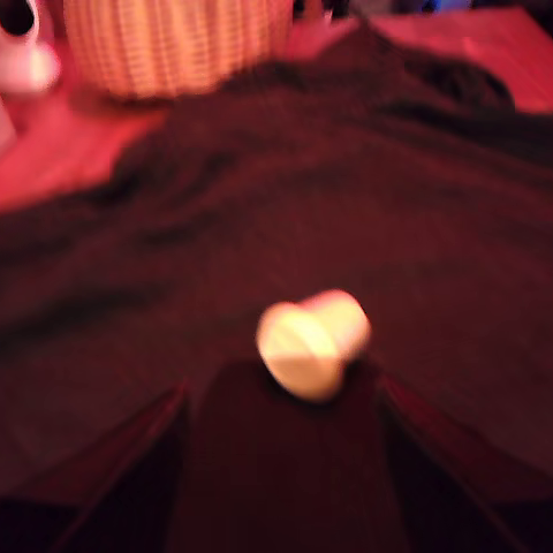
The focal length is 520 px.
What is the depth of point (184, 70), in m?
0.47
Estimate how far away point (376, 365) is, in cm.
22.5
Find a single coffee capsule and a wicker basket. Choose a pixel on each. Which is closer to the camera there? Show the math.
Single coffee capsule: at (311, 341), depth ≈ 20.2 cm
Wicker basket: at (177, 47), depth ≈ 46.0 cm
Compare the depths: 20.2 < 46.0
Closer to the camera: single coffee capsule
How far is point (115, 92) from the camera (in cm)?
49.5
